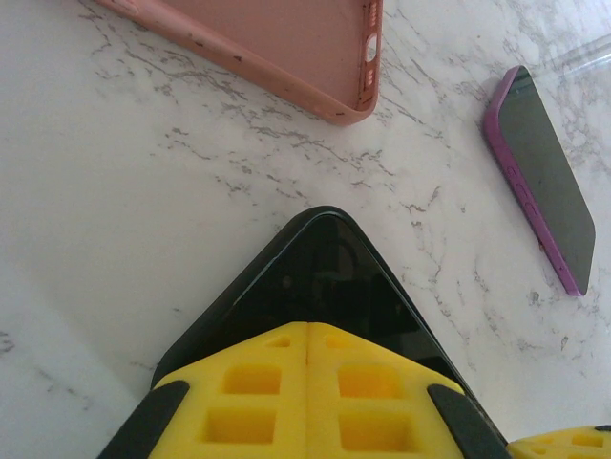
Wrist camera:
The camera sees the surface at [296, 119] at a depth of 124 millimetres.
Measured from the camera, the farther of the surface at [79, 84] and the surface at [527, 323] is the surface at [527, 323].
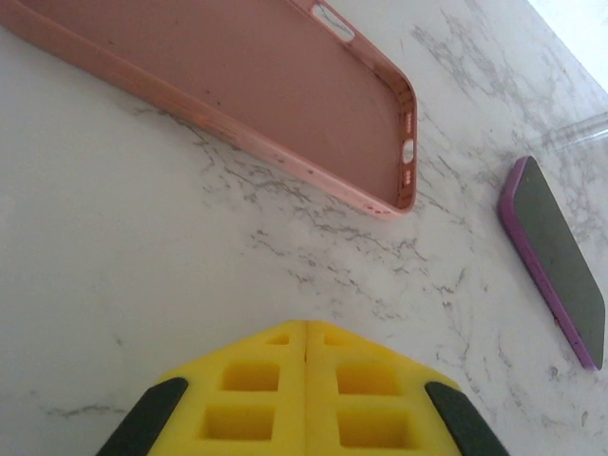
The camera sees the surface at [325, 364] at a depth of 70 millimetres.
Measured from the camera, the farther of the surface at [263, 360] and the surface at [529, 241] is the surface at [529, 241].
